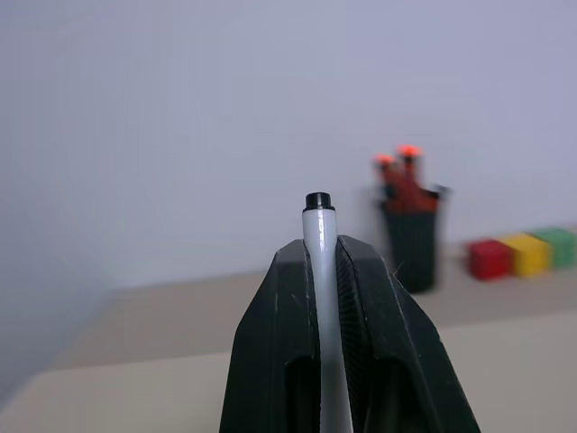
Camera-to-white marker at (318,222) range? Reply in plain English. Roughly 10.0 cm.
Camera-to-pixel (480,285) range? Reply in plain English. Roughly 46.0 cm.
Camera-to-pixel (302,258) range? Reply in plain English. Roughly 8.5 cm.
Camera-to-pixel (322,279) range? Reply in plain English. Roughly 9.1 cm.
Camera-to-pixel (249,320) range? Reply in plain English. Roughly 6.7 cm.
Camera-to-pixel (239,336) range? Reply in plain English. Roughly 6.5 cm.
depth from camera for pixel (273,280)
Reply in plain English. The camera is 7.6 cm from pixel (273,280).
What's the camera's distance to pixel (367,294)? Reply in plain English. It's 6.8 cm away.
